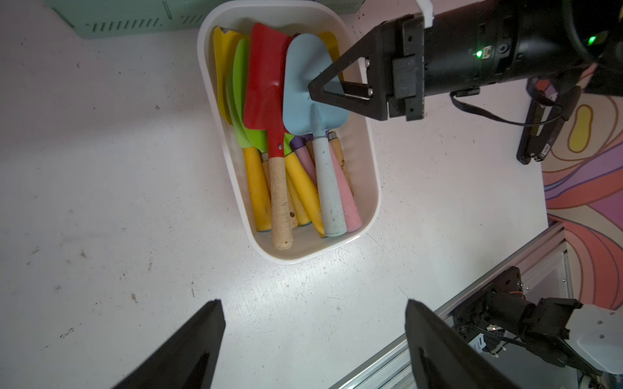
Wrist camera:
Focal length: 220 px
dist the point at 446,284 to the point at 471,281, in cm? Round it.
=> ~7 cm.
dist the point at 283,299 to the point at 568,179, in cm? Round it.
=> ~70 cm.
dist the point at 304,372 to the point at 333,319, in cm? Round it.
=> ~8 cm.
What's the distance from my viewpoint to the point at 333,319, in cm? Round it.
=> ~32 cm.
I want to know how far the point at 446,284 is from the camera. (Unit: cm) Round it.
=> ~41 cm.
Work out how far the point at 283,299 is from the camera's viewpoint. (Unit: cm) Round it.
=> ~30 cm.
